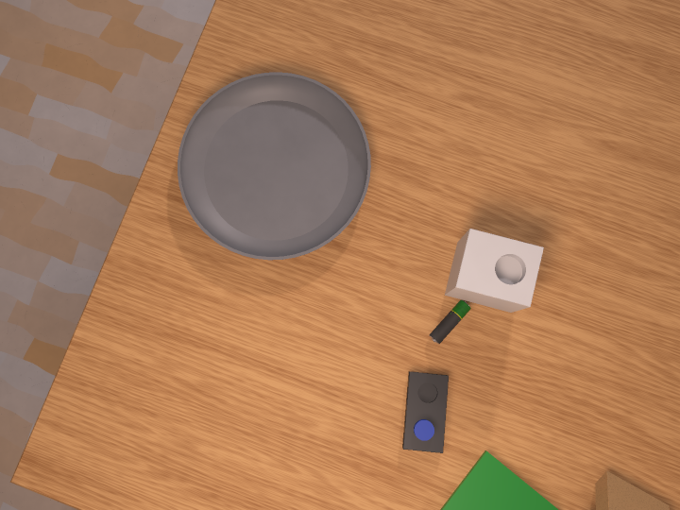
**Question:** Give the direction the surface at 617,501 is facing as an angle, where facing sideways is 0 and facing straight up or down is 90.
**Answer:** 37°

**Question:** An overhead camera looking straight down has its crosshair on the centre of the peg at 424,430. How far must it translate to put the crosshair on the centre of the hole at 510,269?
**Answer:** 0.17 metres

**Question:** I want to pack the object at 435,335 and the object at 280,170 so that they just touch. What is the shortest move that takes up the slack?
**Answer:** 0.14 metres

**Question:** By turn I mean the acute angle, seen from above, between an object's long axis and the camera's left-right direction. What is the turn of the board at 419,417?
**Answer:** 84°

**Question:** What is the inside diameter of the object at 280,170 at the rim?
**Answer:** 0.20 metres

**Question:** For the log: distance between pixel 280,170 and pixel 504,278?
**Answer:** 0.26 metres

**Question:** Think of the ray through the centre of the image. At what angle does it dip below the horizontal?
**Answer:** 81°

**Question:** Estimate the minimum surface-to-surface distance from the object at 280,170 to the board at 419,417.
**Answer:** 0.16 metres

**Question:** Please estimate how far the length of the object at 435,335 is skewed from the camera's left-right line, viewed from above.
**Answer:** 47°

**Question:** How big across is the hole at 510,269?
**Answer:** 0.03 metres

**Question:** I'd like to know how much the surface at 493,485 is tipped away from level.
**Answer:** 0°

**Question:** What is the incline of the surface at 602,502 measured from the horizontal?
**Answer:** 90°

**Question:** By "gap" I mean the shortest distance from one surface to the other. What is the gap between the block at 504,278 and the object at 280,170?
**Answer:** 0.11 metres

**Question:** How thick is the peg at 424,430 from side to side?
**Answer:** 0.02 metres

